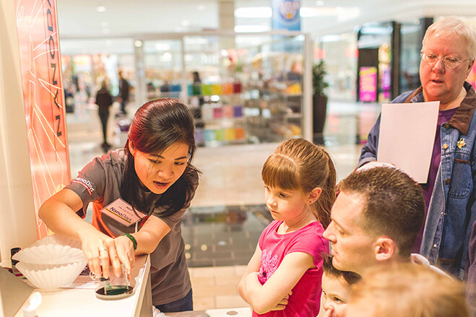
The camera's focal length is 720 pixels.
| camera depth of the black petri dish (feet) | 5.0 |
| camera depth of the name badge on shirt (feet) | 6.2 |
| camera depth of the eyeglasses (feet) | 6.8 |
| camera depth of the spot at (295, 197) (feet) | 5.7 |
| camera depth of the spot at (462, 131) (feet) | 7.0 |
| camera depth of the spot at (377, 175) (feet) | 5.1 |
